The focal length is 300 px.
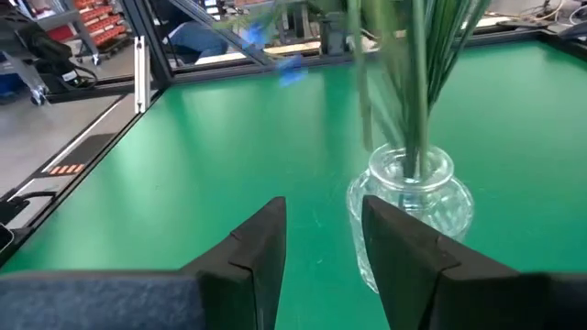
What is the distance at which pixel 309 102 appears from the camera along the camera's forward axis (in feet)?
1.57

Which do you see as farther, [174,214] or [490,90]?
[490,90]

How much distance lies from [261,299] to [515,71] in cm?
55.2

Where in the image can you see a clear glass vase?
(417, 206)

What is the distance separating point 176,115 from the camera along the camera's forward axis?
1.680ft

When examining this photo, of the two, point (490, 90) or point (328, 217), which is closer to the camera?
point (328, 217)

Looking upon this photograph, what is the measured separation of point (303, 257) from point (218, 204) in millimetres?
115

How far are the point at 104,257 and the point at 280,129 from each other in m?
0.26

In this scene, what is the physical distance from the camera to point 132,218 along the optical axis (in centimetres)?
31.6

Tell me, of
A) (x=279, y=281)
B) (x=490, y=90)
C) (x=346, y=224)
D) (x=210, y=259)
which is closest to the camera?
(x=210, y=259)

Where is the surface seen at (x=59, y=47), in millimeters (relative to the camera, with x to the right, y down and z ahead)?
(-489, -243, 619)

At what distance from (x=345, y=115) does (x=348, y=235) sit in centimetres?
21.3

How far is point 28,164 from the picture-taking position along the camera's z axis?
2.13 metres

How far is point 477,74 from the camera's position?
18.32 inches

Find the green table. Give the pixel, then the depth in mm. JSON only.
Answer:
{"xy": [183, 157], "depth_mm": 401}

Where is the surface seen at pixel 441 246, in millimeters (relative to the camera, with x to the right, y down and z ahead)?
(34, 19, 67)

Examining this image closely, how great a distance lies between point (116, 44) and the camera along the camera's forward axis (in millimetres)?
4266

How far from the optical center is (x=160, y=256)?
0.884 feet

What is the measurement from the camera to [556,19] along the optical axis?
1.764ft
